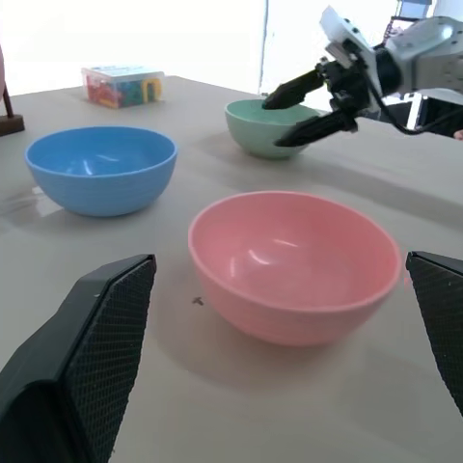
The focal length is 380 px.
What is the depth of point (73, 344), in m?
0.06
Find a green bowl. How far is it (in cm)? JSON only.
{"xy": [257, 137], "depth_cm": 49.8}
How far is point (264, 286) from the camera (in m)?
0.28
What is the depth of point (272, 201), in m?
0.31
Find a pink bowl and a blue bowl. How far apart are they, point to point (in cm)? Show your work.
Pink bowl: at (295, 267), depth ≈ 29.9 cm
Blue bowl: at (126, 182), depth ≈ 33.8 cm
Difference in the image plane ≈ 16.2 cm
Depth difference = 33.8 - 29.9 = 3.9 cm
Total distance = √(difference in the image plane² + depth difference²) = √(16.2² + 3.9²) = 16.7 cm
